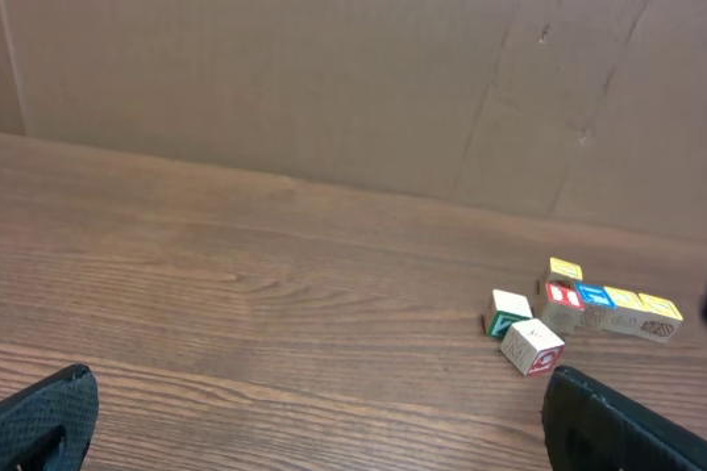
<question>How much more must the gripper move forward for its fingers to be level with the pale block at <664, 317>? Give it in cm. Reply in plain English.</question>
<answer>Roughly 24.6cm.</answer>
<question>Please report the left/right offset of the pale block at <664, 317> from the gripper. Give it in cm. Reply in plain English.</question>
<answer>Should be 32.1cm right.</answer>
